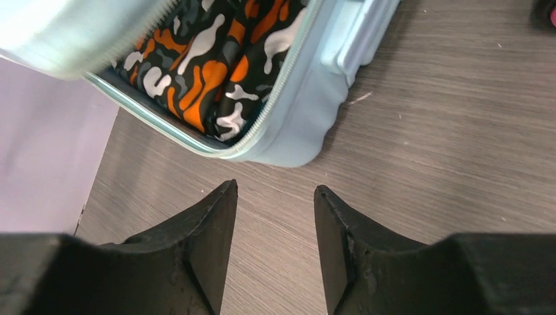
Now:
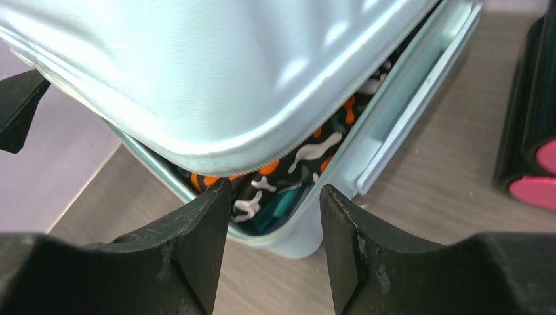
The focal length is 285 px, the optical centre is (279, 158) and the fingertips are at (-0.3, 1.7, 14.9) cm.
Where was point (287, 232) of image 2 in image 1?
[259, 135]
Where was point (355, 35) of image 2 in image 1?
out of view
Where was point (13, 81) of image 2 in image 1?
out of view
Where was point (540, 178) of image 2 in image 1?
out of view
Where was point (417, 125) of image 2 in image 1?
out of view
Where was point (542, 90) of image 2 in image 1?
out of view
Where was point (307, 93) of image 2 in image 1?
out of view
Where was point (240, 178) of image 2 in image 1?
[212, 91]
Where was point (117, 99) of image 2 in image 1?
out of view
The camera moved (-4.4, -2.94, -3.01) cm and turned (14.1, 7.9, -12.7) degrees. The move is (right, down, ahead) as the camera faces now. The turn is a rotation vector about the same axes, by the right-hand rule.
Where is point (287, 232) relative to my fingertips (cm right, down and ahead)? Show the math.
Same point in image 1: (259, 135)
Lens distortion: small
Without the rotation = (259, 135) rotated by (-14.1, -7.9, 12.7) degrees = (216, 197)
Parallax in x = 216 − 287 = -71 px
Pixels from centre = 216 − 279 = -63 px
Depth = (focal length × move right − pixels from centre × move ahead) ÷ parallax = (285 × (-4.4) − (-63) × (-3.01)) ÷ (-71) = (-1254 − 189.63) ÷ (-71) = -1443.63 ÷ (-71) = 20.3 cm
Right of the camera = (x − centre x) × depth ÷ focal length = (287 − 279) × 20.3 ÷ 285 = 0.6 cm
Down from the camera = (y − centre y) × depth ÷ focal length = (232 − 158) × 20.3 ÷ 285 = 5.3 cm
From the fingertips = (right, down, depth) − fingertips = (0.6, 5.3, 20.3) − (-0.3, 1.7, 14.9) = (0.9, 3.6, 5.4) cm
Between the fingers? no
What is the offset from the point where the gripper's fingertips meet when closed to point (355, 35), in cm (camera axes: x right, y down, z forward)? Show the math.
Same point in image 1: out of view, so can't triangulate
Depth ≈ 15.2 cm
Right of the camera = (x − centre x) × depth ÷ focal length = (355 − 279) × 15.2 ÷ 285 = 4.1 cm
Down from the camera = (y − centre y) × depth ÷ focal length = (35 − 158) × 15.2 ÷ 285 = -6.6 cm
From the fingertips = (right, down, depth) − fingertips = (4.1, -6.6, 15.2) − (-0.3, 1.7, 14.9) = (4.4, -8.3, 0.3) cm
Between the fingers? no
